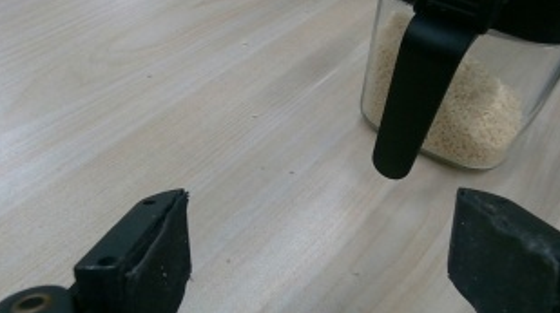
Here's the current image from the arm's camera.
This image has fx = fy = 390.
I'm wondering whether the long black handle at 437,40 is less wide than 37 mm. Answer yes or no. Yes.
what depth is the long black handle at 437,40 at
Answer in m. 0.116 m.
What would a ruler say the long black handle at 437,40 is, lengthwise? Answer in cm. 5.6 cm.
